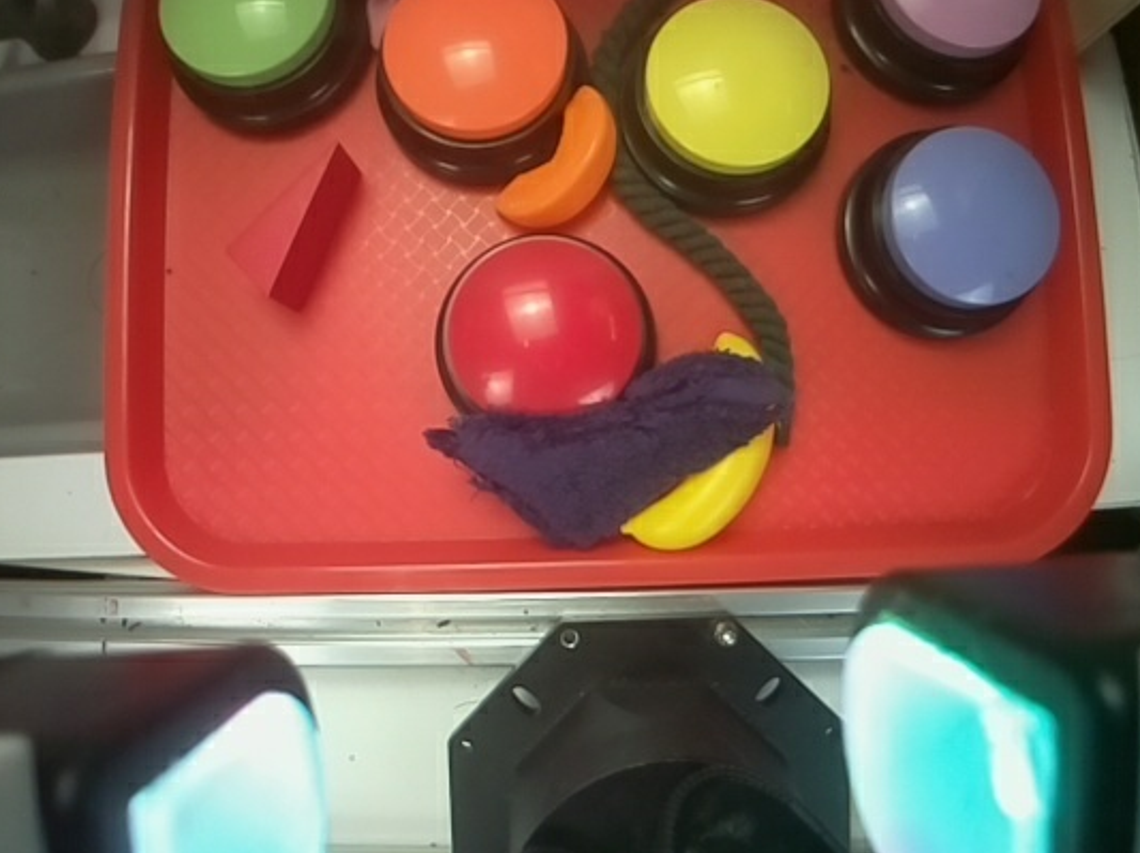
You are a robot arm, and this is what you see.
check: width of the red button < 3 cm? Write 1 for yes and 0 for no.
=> 0
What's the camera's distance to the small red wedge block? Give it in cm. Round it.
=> around 26 cm
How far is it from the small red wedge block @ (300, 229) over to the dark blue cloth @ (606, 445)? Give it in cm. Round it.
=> around 14 cm
